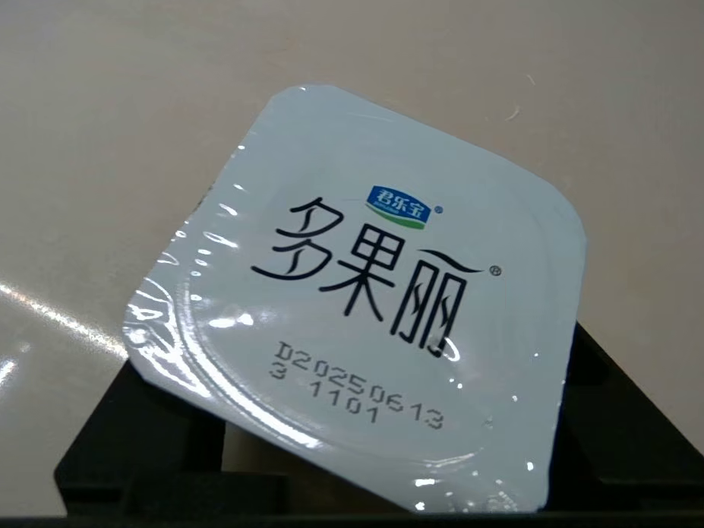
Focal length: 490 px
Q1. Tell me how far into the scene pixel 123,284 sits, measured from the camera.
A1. About 0.138 m.

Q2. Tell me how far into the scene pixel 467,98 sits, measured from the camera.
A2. About 0.198 m.

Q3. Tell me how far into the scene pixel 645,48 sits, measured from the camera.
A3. About 0.231 m.

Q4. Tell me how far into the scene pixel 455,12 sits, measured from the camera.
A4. About 0.225 m.

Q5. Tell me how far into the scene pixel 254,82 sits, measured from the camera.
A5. About 0.186 m.

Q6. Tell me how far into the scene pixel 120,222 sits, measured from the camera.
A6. About 0.148 m.

